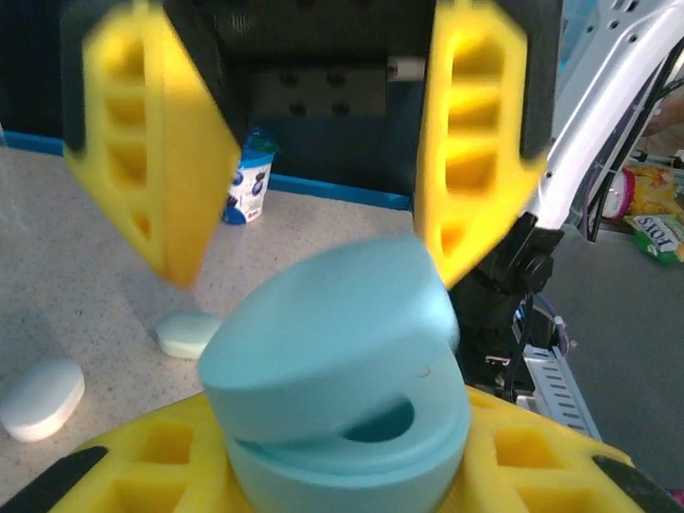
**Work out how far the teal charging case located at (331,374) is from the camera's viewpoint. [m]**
0.054 m

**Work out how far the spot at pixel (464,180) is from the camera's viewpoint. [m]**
0.096 m

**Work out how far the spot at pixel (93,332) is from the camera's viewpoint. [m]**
0.380 m

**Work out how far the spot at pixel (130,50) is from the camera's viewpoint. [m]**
0.098 m

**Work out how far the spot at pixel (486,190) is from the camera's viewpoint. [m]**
0.089 m

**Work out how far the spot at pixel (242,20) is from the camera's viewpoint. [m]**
0.120 m

